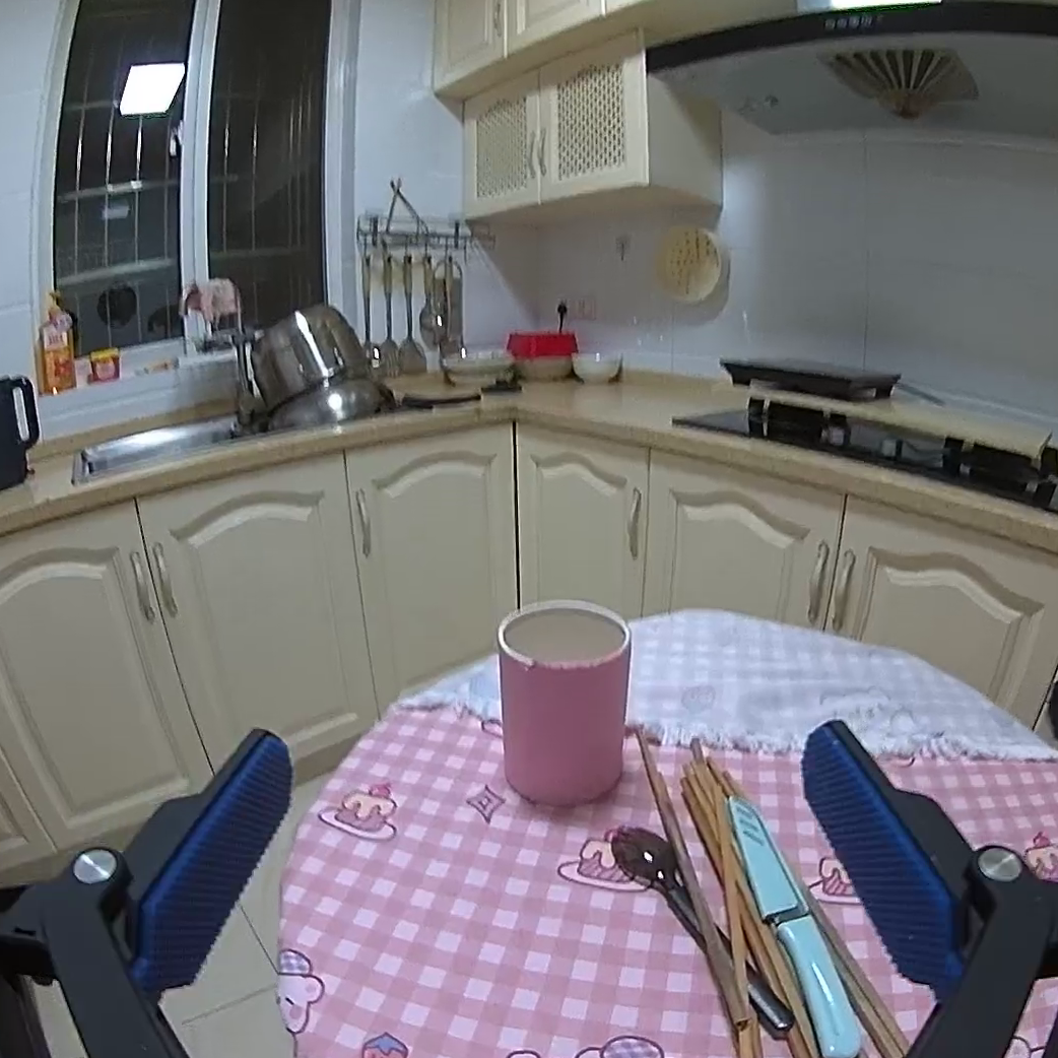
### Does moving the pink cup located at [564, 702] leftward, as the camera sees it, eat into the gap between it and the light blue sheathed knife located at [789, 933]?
no

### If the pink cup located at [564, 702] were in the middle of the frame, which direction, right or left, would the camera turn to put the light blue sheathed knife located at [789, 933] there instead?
right

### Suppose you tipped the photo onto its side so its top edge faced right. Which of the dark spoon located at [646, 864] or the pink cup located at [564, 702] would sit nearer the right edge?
the pink cup

